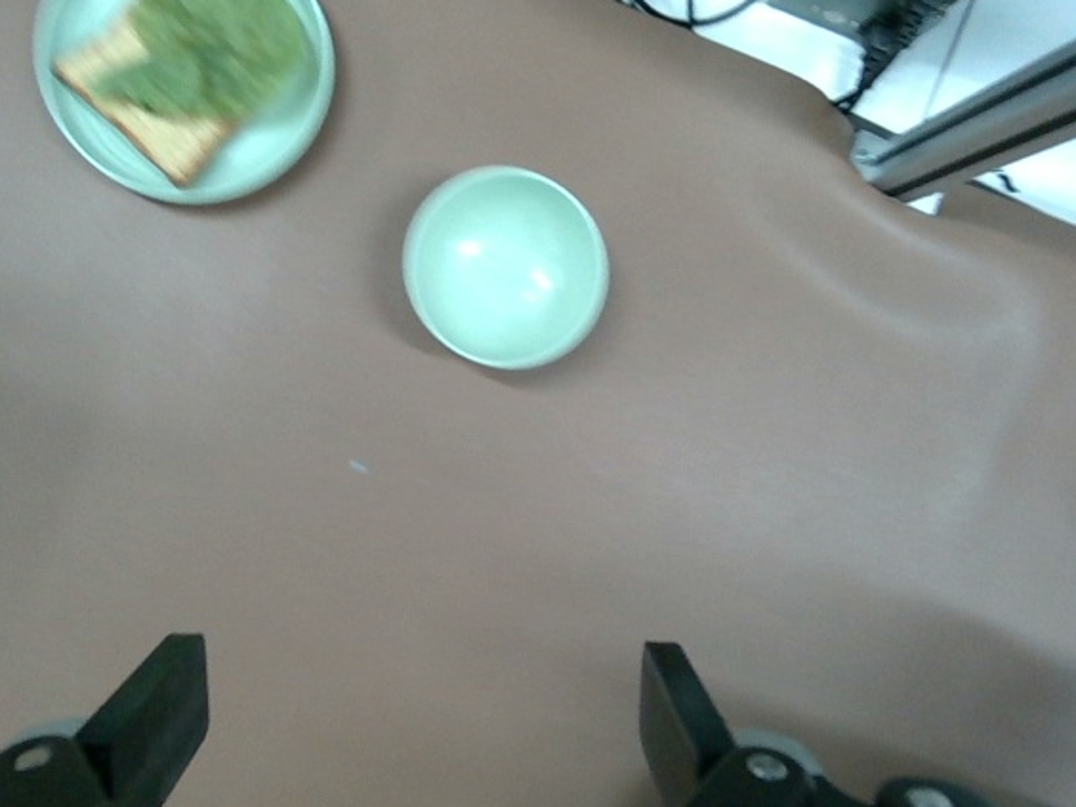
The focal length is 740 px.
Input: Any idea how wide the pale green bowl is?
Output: ~14.2 cm
